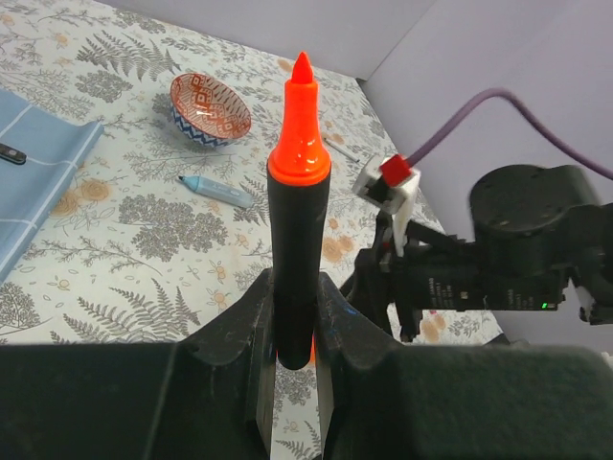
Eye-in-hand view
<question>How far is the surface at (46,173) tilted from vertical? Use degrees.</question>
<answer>59</answer>
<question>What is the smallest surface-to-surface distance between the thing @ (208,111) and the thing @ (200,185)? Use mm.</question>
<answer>42</answer>
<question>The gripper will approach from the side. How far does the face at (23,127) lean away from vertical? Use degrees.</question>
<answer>90</answer>
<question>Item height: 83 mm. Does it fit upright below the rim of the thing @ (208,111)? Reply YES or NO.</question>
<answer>NO</answer>
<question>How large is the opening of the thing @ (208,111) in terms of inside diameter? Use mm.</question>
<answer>110</answer>
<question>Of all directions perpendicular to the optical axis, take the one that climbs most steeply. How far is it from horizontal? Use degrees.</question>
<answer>49</answer>
